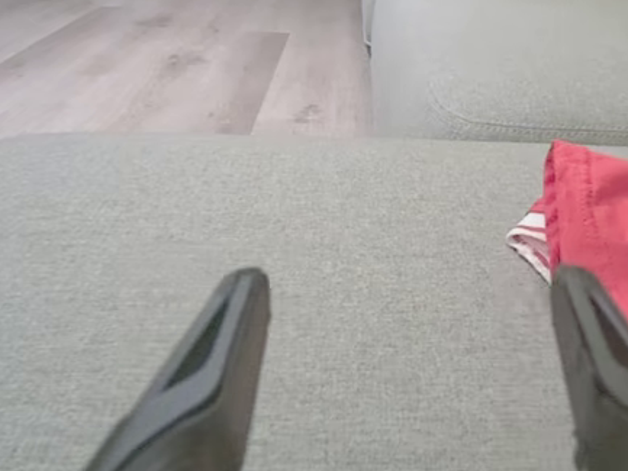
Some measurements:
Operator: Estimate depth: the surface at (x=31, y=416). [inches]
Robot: 9.7 inches
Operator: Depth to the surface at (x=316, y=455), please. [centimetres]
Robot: 22.4 centimetres
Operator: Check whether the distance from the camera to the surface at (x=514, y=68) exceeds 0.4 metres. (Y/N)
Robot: Y
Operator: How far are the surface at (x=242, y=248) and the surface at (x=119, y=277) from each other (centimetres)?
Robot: 5.4 centimetres
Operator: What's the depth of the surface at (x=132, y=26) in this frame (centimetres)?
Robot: 240.3 centimetres
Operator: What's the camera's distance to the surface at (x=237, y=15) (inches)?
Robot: 103.6 inches
